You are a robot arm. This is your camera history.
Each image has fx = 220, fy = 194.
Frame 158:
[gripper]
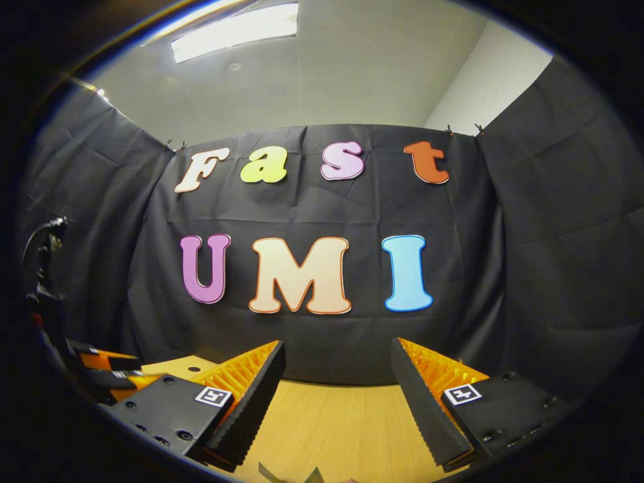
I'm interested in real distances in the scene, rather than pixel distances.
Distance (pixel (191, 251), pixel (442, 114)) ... 2592 mm
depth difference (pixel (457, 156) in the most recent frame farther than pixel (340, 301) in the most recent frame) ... 157 mm
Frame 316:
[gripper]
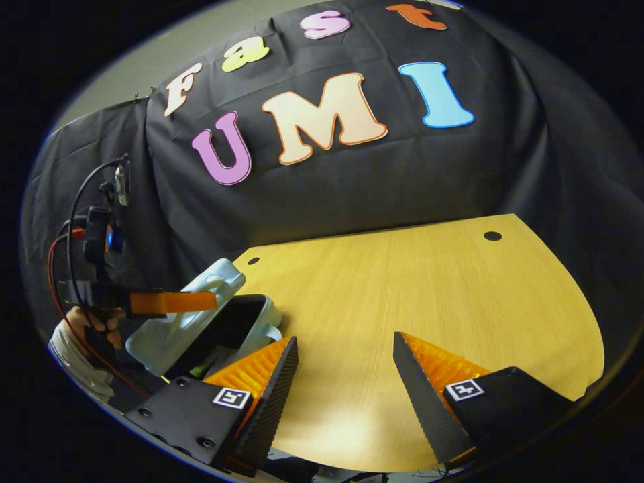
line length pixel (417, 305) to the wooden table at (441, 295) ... 60 mm
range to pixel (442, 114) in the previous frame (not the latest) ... 1660 mm
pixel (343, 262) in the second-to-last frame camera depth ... 773 mm
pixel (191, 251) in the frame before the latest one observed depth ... 825 mm
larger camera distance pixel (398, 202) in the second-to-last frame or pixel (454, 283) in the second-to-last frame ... pixel (398, 202) in the second-to-last frame
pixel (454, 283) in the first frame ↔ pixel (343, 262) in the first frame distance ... 440 mm
